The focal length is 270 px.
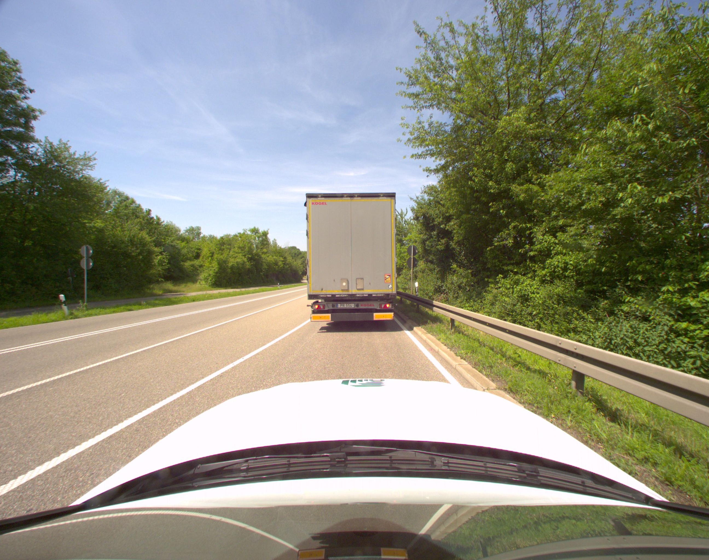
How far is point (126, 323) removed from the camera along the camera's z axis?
32.0 feet

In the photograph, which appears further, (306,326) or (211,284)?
(211,284)

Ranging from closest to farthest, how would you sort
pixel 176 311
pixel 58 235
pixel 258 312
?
pixel 258 312
pixel 176 311
pixel 58 235

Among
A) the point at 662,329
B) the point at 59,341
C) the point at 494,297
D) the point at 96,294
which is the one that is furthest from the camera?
the point at 96,294

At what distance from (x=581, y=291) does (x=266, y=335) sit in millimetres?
7770

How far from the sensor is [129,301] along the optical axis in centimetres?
2016

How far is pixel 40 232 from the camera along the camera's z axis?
19461 mm

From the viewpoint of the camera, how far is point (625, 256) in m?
5.24

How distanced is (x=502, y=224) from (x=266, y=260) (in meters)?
63.1

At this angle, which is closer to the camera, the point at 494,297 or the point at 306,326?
the point at 306,326

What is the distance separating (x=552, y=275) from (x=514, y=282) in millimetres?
1252

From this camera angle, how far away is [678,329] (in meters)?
4.26

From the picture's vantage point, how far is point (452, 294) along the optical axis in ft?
40.8

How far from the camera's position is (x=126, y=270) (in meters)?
25.6

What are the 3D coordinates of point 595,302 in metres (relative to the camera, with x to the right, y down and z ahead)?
(4.84, 0.49, 5.44)

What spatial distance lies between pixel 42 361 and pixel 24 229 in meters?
19.2

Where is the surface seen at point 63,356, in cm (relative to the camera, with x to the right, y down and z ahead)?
(-602, 157, 540)

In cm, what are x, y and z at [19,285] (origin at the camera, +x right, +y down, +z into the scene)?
(-2065, 41, 1612)

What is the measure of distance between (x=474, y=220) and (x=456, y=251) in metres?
3.70

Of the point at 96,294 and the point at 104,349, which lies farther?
the point at 96,294

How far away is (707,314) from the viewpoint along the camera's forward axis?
11.8 feet

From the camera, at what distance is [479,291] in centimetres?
1132

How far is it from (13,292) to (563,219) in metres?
27.7
